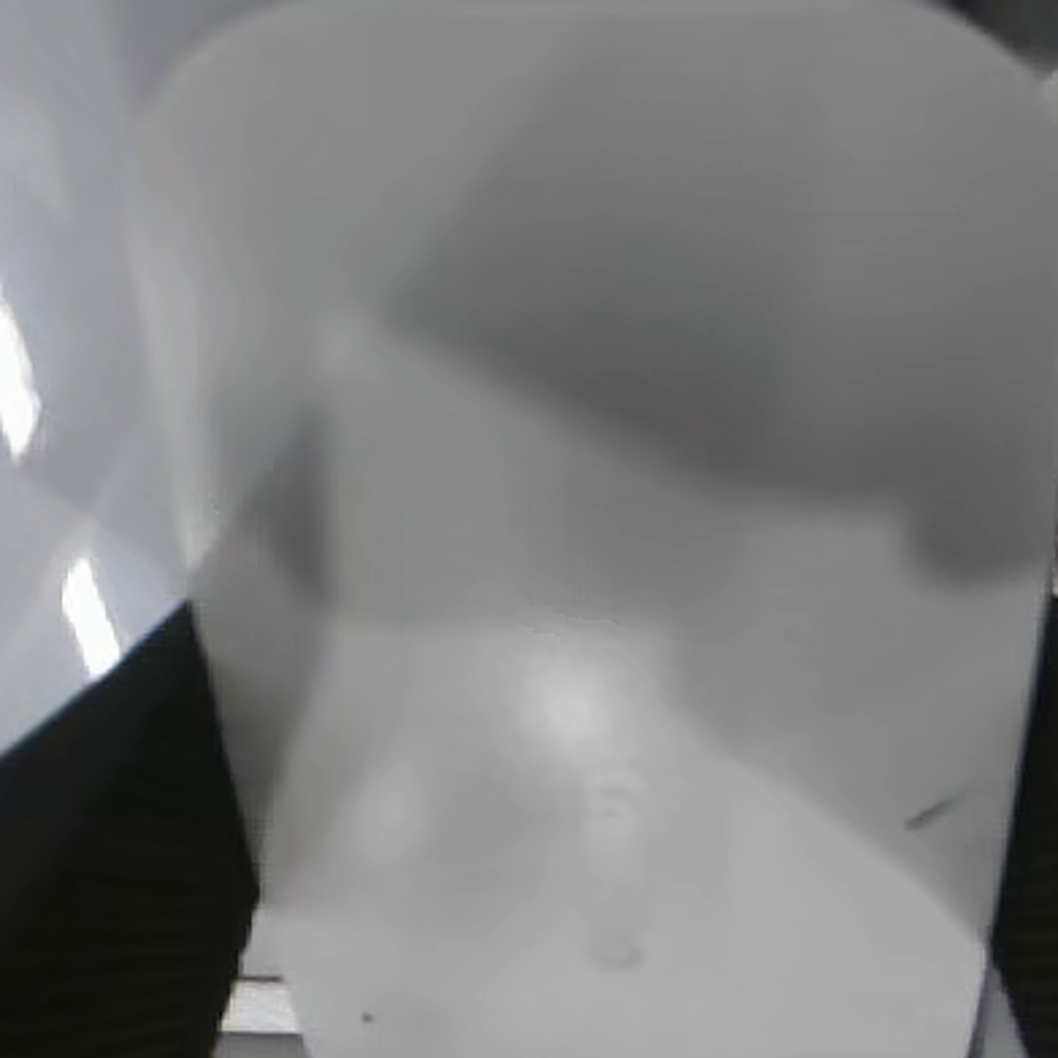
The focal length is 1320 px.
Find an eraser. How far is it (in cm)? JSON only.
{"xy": [621, 510], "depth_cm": 9.2}
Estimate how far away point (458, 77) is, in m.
0.083
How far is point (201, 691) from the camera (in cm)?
10.0
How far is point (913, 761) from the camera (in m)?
0.099
